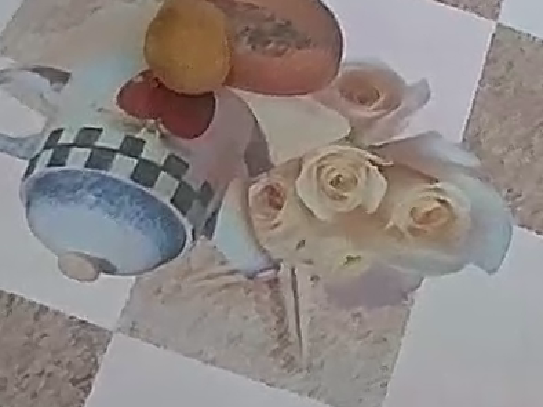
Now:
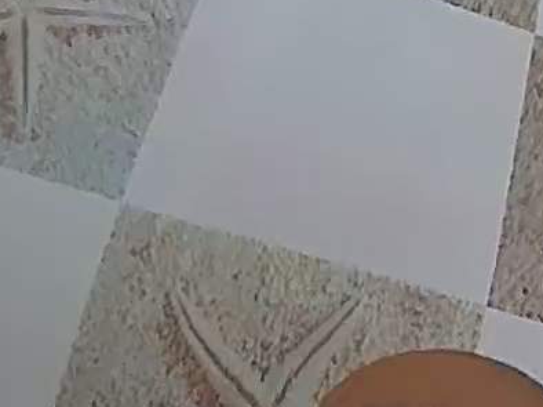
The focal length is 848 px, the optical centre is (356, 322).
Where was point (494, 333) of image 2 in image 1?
out of view
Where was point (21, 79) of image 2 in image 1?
out of view
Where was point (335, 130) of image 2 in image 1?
out of view
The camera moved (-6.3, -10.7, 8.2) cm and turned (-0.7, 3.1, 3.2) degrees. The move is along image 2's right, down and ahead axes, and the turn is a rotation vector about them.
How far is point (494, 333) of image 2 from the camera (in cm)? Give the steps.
Match in image 1: out of view, so can't triangulate
Depth by eye ≈ 14.8 cm
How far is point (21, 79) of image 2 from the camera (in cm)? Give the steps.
Match in image 1: out of view, so can't triangulate
Depth by eye ≈ 14.3 cm
